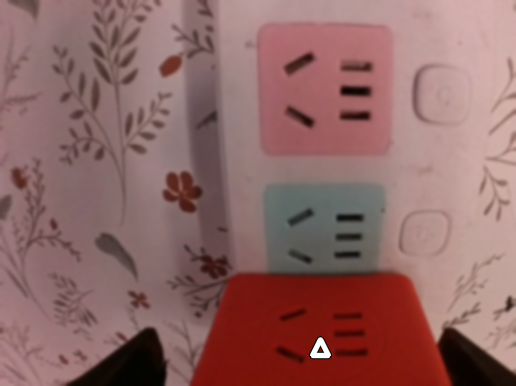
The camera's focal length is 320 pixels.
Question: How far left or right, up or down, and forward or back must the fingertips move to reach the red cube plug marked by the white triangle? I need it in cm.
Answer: 0.5 cm to the right, then 2.3 cm up, then 1.5 cm back

